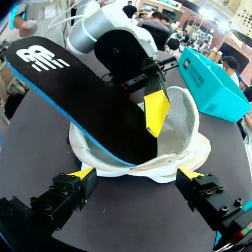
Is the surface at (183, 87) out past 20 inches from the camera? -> no
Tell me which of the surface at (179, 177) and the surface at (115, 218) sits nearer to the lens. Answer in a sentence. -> Of the surface at (179, 177) and the surface at (115, 218), the camera is closer to the surface at (179, 177).
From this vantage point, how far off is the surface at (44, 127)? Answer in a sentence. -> The camera sees the surface at (44, 127) at a depth of 8.8 inches.
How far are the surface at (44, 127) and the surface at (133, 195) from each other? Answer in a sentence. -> The actual distance between the surface at (44, 127) and the surface at (133, 195) is close to 10.1 inches.
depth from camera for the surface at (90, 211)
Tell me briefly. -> The depth of the surface at (90, 211) is 5.9 inches.
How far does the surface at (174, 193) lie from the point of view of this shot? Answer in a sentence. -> The camera sees the surface at (174, 193) at a depth of 7.3 inches.
